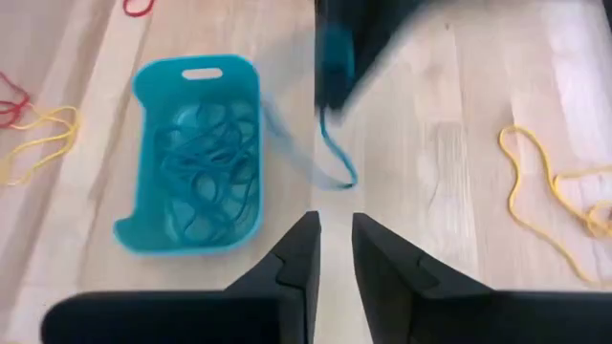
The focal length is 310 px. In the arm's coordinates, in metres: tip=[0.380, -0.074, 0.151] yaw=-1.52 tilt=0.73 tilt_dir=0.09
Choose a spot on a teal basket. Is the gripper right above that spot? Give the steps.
Teal basket: at (170, 227)
Going straight down, the gripper lands at: (325, 266)
Gap right in the picture ≈ -0.131 m
Gap up in the picture ≈ 0.030 m
Picture right, in the arm's axes = (cos(yaw), sin(yaw)) = (cos(-1.52), sin(-1.52)) = (0.051, -0.999)
Picture up, in the arm's axes = (-sin(yaw), cos(yaw)) = (0.999, 0.051)
Move = gap right * picture right + gap up * picture up = -0.131 * (0.051, -0.999) + 0.030 * (0.999, 0.051) = (0.023, 0.132) m
Target = tip + move = (0.380, -0.074) + (0.023, 0.132) = (0.403, 0.058) m
Length of the move = sqrt(0.023^2 + 0.132^2) = 0.134 m
Lined up (within 0.02 m)? 0.134 >= 0.02, so no
